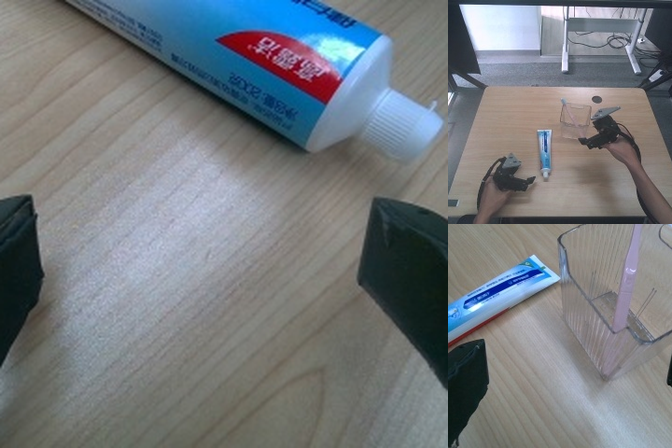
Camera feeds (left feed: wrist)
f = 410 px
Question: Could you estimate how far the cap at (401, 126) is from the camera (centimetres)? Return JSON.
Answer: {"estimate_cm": 11.2}

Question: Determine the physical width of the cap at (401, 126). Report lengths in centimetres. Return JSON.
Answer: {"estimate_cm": 1.7}

